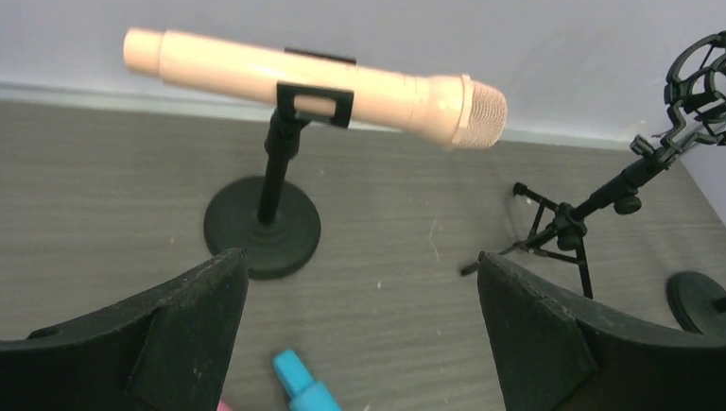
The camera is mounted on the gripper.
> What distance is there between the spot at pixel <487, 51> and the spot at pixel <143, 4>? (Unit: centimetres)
37.4 centimetres
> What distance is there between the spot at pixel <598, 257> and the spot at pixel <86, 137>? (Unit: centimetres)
61.4 centimetres
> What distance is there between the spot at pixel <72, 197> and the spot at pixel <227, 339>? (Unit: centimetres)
33.1 centimetres
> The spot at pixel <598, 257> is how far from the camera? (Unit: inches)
20.9 inches
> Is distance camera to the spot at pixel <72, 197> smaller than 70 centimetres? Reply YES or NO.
YES
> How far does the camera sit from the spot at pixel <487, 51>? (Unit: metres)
0.497 metres
